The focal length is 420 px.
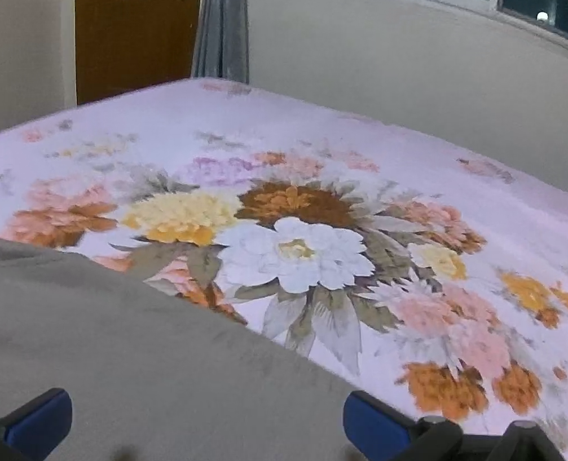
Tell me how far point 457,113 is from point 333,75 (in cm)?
51.9

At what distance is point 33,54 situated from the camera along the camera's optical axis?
75.07 inches

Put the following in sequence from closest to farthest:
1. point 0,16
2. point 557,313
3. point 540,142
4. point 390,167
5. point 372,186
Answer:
point 557,313 < point 372,186 < point 390,167 < point 540,142 < point 0,16

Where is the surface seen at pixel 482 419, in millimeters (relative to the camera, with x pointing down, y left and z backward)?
(114, -134, -232)

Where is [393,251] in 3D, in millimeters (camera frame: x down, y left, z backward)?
(18, -108, -404)

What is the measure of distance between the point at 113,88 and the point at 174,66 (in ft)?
1.448

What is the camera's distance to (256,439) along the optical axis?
195mm

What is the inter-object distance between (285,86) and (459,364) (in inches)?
64.77

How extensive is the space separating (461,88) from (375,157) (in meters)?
1.064

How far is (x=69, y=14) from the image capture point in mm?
1961

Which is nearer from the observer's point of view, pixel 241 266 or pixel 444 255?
pixel 241 266

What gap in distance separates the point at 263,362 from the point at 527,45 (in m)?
1.671

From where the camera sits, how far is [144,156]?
1.744 ft

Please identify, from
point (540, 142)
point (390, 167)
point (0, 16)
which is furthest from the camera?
point (0, 16)

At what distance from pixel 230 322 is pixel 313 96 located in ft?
5.230

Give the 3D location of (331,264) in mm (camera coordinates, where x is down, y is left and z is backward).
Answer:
(29, -41, -362)

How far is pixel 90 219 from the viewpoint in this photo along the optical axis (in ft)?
1.223

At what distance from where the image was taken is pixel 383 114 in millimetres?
1630

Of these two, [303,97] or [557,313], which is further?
[303,97]

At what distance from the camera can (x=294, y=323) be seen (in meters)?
0.288

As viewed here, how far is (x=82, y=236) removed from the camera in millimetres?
345

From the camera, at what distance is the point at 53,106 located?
218.5 cm

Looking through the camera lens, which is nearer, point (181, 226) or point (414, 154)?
point (181, 226)
